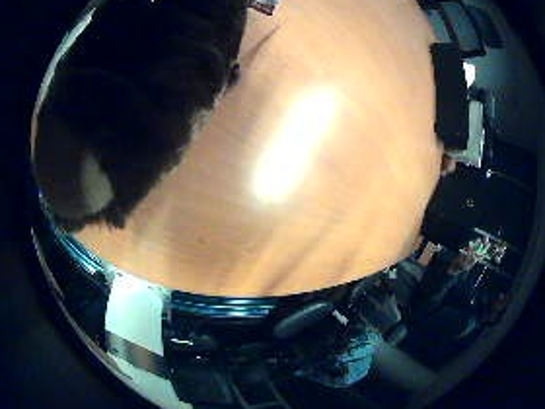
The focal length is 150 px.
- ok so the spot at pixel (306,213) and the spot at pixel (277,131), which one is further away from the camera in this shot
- the spot at pixel (306,213)
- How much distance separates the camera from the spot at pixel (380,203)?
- approx. 0.245 m
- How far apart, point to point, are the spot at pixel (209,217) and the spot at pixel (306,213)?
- approx. 0.112 m
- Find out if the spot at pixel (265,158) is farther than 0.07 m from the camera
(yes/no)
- yes
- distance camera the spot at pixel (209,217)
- approx. 0.141 m
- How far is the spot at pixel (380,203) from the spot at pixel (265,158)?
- approx. 0.253 m
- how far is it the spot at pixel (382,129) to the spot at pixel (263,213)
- approx. 0.222 m
